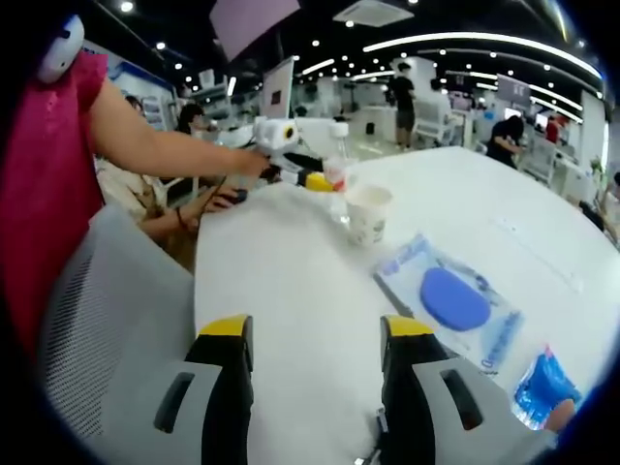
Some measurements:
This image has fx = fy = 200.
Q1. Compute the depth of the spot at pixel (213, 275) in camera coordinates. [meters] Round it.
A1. 0.30 m

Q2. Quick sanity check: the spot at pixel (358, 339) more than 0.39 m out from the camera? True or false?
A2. False

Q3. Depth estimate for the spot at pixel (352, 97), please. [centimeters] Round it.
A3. 421 cm

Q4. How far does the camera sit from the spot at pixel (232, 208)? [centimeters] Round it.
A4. 49 cm

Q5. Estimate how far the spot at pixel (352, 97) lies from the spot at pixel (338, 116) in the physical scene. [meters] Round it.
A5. 0.62 m

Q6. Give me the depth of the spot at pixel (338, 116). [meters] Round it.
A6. 4.54 m

